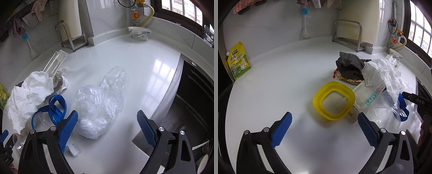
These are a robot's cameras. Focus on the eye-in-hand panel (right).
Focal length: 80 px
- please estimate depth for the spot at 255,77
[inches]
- 9.4 inches
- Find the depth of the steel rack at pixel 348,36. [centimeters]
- 37.9 centimeters
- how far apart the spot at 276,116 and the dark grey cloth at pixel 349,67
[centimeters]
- 19.5 centimeters
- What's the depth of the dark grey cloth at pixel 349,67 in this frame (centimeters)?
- 17.3 centimeters
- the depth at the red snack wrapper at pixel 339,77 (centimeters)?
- 21.4 centimeters
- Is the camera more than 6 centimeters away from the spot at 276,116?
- Yep
